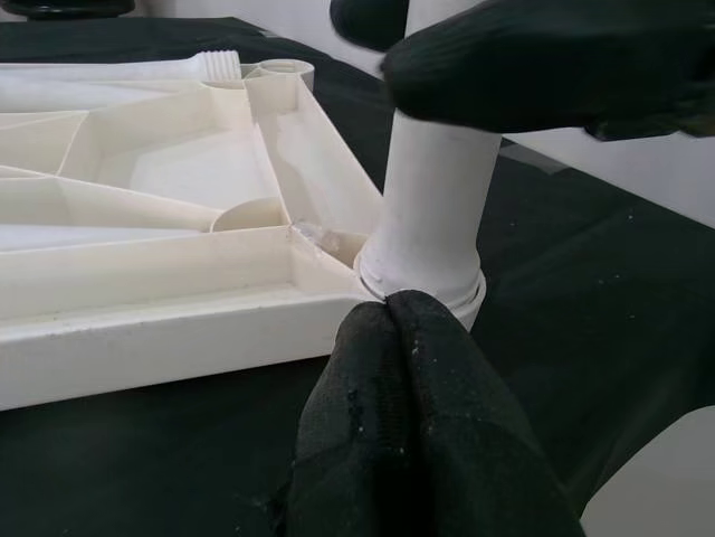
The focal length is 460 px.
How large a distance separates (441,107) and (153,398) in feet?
0.475

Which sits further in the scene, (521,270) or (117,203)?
(521,270)

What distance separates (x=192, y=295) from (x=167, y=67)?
0.724ft

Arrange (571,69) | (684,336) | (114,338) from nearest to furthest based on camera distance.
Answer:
(571,69) < (114,338) < (684,336)

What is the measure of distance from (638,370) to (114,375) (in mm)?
222

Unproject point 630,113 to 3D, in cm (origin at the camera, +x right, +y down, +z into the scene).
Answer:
(4.6, -2.6, 7.5)

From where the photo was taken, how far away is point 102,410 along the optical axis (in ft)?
0.514

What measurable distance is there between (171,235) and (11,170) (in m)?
0.087

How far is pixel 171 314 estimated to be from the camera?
0.442 ft

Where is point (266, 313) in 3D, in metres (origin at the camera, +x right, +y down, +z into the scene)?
(-0.031, 0.015, 0.146)

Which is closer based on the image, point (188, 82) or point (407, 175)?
point (407, 175)

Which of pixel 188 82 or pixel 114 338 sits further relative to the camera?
pixel 188 82

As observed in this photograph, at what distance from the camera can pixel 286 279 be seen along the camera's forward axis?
17.8 centimetres

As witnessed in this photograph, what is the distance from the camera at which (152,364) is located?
14.5cm

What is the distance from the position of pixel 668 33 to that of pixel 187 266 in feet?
0.489

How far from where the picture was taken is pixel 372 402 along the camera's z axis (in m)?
0.061

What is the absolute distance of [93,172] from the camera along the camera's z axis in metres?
0.246

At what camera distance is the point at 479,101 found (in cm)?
7.5

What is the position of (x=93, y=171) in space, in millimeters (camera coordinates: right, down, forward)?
(-149, -54, 247)

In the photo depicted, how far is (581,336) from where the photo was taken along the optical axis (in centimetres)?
22.3

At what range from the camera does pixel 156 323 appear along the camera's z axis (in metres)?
0.134

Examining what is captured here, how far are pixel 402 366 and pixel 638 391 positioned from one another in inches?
7.35

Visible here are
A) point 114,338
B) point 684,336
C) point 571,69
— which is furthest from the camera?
point 684,336
